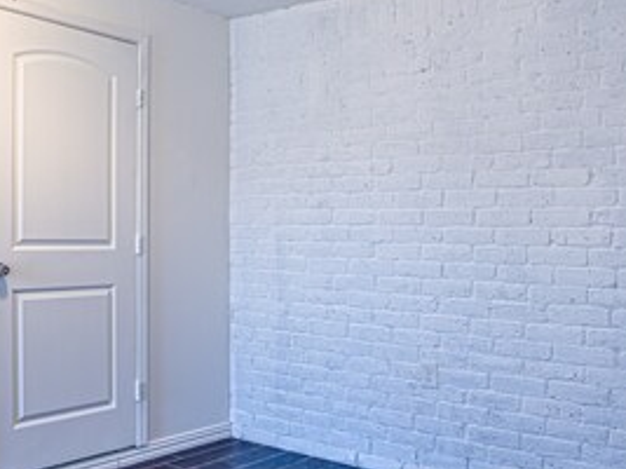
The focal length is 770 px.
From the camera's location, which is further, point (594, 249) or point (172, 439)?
point (172, 439)

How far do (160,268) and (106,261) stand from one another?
36 cm

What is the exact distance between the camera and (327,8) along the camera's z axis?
3934mm

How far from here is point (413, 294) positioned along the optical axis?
144 inches

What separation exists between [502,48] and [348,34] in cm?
82

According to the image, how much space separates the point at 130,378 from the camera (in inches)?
147

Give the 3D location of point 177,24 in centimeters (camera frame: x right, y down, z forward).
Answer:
(-72, -110, 396)

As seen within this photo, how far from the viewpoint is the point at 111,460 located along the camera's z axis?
3.62m

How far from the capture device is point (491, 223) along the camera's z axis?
3424 millimetres

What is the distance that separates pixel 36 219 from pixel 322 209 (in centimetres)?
143

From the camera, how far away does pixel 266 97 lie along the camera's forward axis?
13.6ft

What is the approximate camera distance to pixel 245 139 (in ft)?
13.9

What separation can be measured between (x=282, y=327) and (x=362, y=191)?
0.86 m

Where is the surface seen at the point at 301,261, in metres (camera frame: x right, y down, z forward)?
(-0.07, 0.14, 4.04)

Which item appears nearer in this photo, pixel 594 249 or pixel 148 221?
pixel 594 249

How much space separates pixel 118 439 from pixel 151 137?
4.92 ft

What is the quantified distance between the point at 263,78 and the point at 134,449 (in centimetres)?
205

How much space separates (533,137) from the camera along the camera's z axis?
10.9ft

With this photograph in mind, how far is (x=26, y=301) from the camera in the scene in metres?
3.26

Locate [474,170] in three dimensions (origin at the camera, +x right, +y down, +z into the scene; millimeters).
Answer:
(707, -289, 3472)
